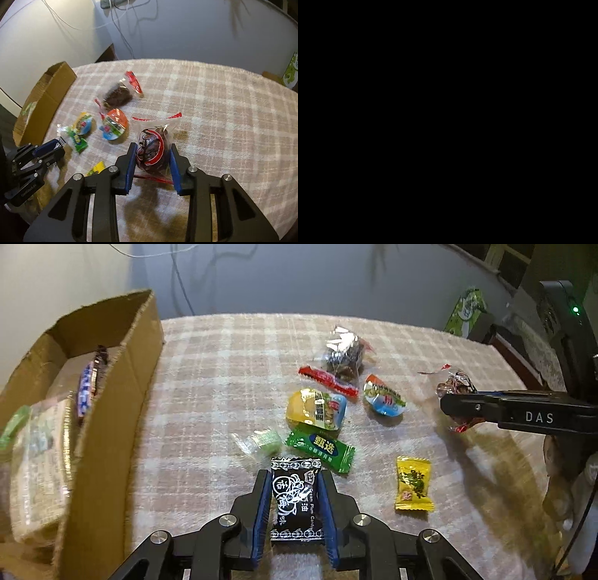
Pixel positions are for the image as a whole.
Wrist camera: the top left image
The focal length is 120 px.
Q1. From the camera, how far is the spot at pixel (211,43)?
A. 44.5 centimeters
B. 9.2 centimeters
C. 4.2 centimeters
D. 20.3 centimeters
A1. A.

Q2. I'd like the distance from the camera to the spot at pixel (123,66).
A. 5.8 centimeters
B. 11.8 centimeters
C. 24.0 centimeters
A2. C.

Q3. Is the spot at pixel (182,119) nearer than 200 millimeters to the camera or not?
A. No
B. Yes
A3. B.

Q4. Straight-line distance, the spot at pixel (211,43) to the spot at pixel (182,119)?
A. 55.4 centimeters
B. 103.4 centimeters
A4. A.

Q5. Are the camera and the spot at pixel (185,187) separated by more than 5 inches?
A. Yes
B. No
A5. B.

